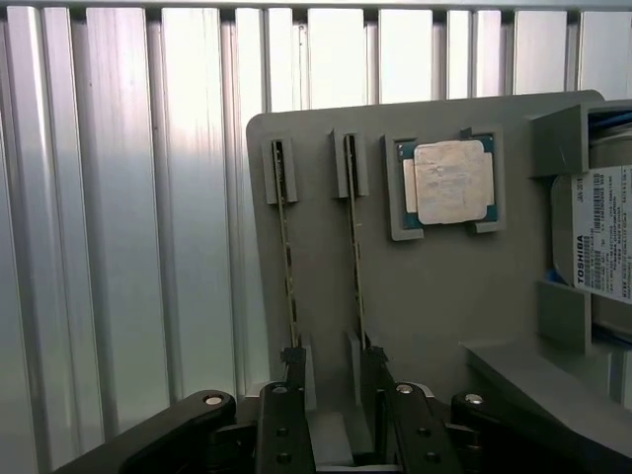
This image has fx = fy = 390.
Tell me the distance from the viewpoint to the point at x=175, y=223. 222 mm from the camera.
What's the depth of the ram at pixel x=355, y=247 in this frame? Roughly 206 mm.
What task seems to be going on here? The gripper seems to be handling computer parts held in a grey fixture, perhaps inserting or removing a thin circuit board.
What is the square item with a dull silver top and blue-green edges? It looks like a computer processor chip.
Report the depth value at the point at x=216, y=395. Its depth is about 103 mm.
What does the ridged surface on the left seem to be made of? It seems to be made of shiny metal.
